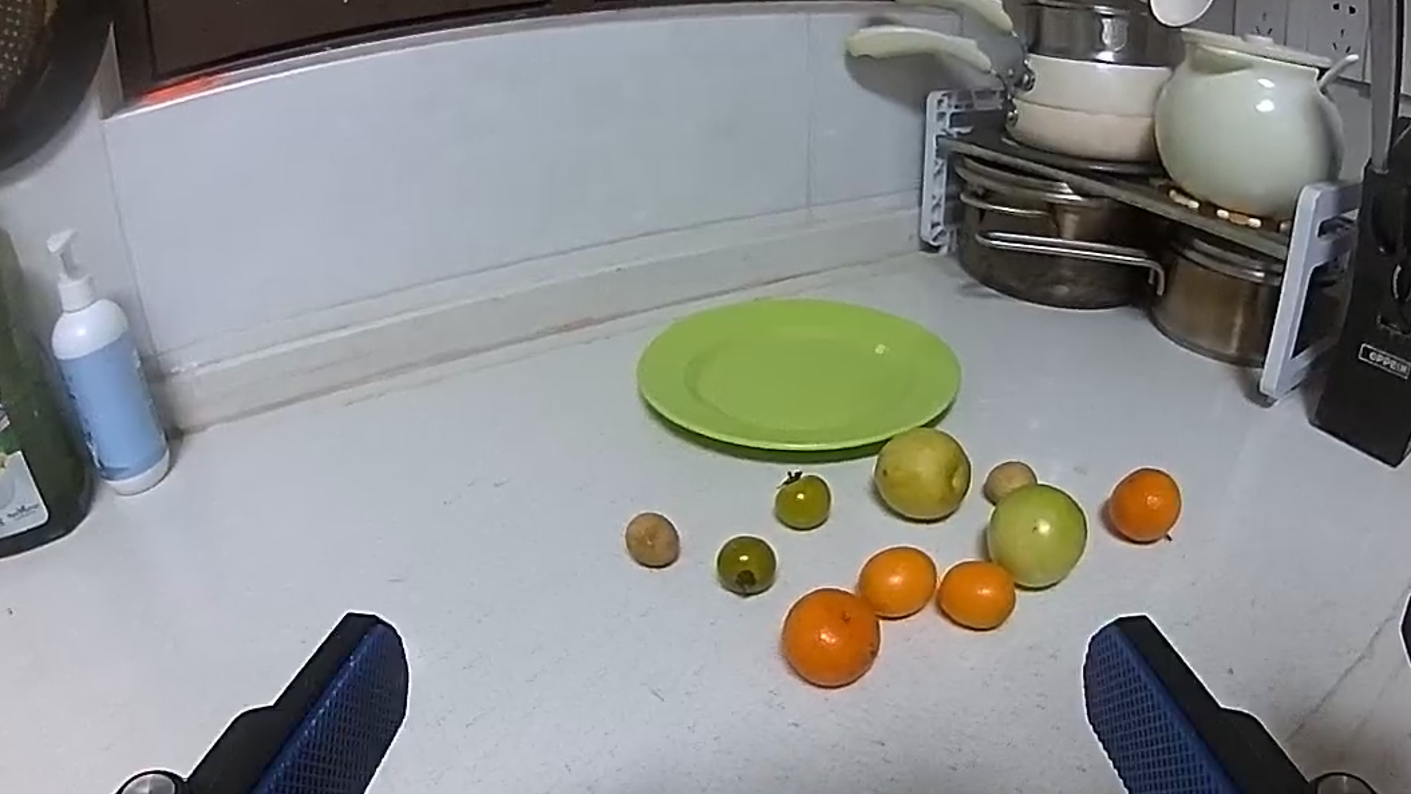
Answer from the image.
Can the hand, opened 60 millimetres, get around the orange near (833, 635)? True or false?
True.
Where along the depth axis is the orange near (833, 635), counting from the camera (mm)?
327 millimetres.
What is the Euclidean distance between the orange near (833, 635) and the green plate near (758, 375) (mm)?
287 millimetres.
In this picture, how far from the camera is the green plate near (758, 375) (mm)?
590 millimetres.
